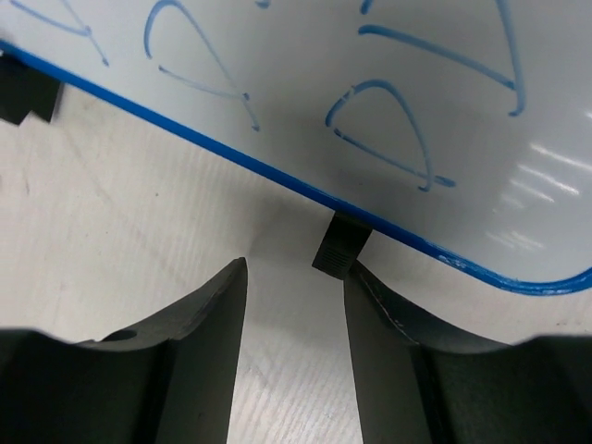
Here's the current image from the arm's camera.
Question: Is it the case that point <154, 399> is closer to the camera than point <29, 185>? Answer yes or no.
Answer: yes

Question: Is it the case that point <148, 415> is closer to the camera than point <512, 151>? Answer yes or no.
Answer: yes

Question: Compute the depth of point <291, 207> in camera coordinates. [centimeters] A rough figure will do.
Answer: approx. 16 cm

Question: How far does the camera sit from point <327, 43> (centimeters)? A rough figure will do.
Answer: approx. 14 cm

Question: how far away is point <291, 207> from point <154, 399>
[centimeters] A rough figure will do.
Answer: approx. 11 cm

